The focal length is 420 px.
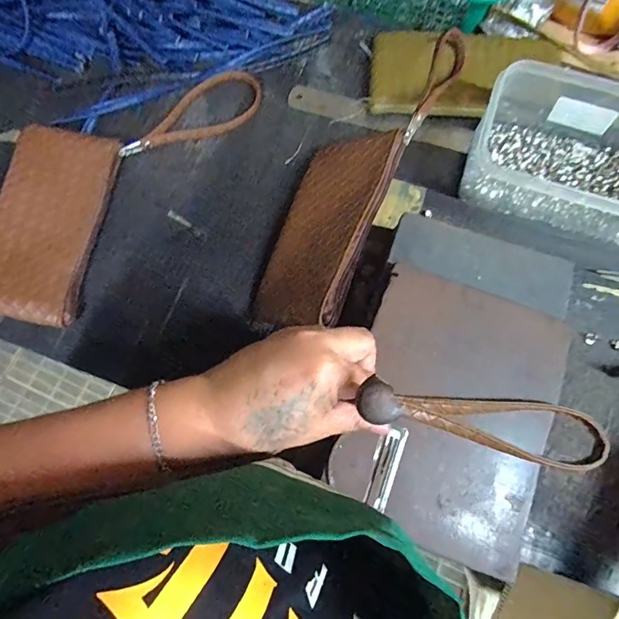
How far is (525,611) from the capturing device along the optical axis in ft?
1.990

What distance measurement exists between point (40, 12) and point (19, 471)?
1.663ft

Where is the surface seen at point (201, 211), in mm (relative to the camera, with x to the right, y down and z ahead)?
(-114, -104, 446)

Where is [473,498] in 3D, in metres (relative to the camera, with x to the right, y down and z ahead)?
(0.106, 0.123, 0.275)

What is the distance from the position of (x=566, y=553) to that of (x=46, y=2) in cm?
73.7

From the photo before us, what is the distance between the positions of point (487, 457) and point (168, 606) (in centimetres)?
21.8

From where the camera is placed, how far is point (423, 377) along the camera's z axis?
0.955 ft

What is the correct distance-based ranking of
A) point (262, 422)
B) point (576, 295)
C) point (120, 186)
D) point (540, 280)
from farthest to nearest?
point (120, 186) → point (576, 295) → point (540, 280) → point (262, 422)

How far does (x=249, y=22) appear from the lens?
48.6 cm

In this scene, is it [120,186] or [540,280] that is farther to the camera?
[120,186]

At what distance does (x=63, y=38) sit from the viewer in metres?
0.475

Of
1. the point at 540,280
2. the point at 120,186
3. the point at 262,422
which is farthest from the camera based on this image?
the point at 120,186

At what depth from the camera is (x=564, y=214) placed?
431mm

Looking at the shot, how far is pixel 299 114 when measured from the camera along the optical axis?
1.566 ft

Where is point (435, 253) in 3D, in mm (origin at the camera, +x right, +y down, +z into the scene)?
(99, -44, 332)

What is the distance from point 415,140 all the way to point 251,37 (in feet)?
0.736

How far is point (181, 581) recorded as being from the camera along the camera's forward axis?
0.141 m

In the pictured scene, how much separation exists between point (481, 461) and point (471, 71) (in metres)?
0.421

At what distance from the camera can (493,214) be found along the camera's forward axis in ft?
1.401

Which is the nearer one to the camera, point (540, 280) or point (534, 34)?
point (540, 280)

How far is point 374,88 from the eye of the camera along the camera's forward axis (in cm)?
46.4

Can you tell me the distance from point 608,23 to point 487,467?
0.550 metres
